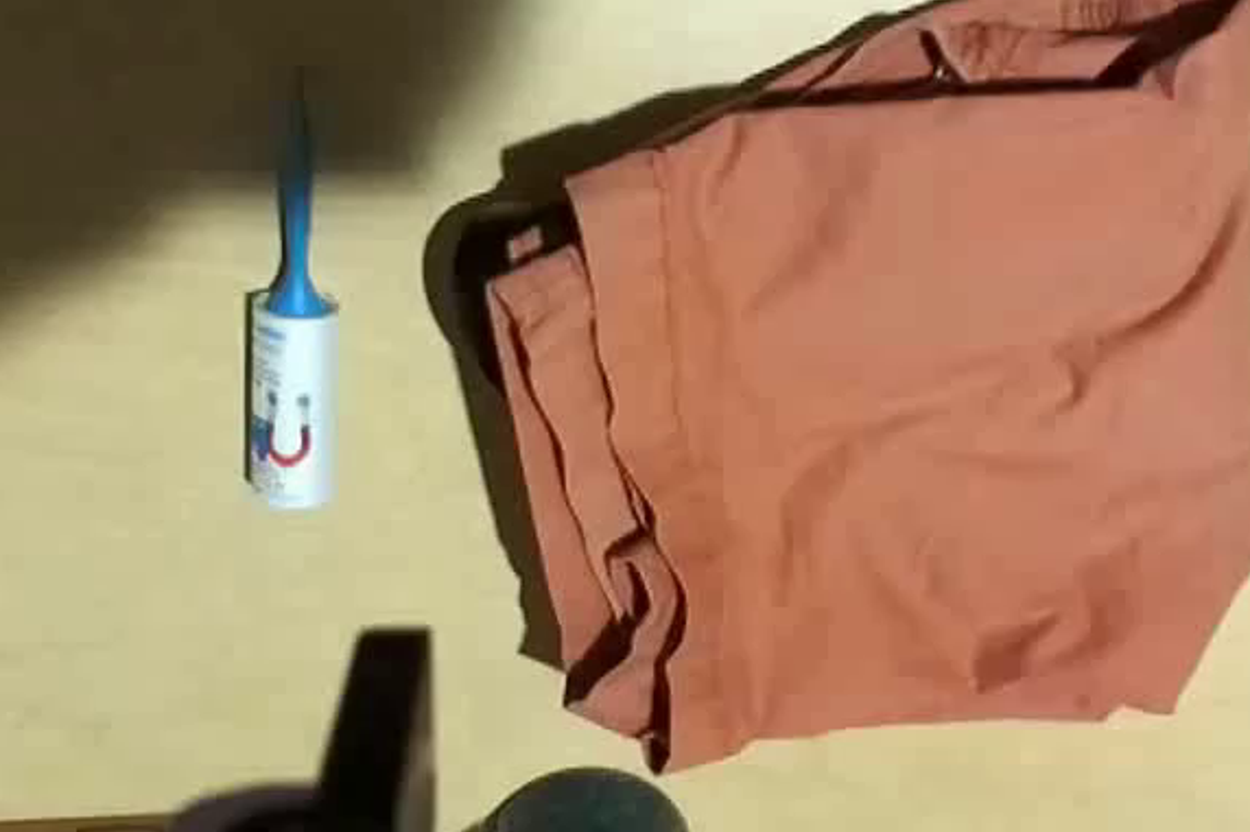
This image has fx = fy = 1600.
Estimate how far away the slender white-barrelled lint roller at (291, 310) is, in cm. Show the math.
Actual size ≈ 16.3 cm
Edges: (291, 97), (291, 509)
Size in the image = 509 - 97 = 412 px
Depth = focal length * actual size / size in the image = 1600 * 16.3 / 412 = 63.3 cm
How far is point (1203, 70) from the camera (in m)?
0.540
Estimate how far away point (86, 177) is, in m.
0.587
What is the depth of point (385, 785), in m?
0.127
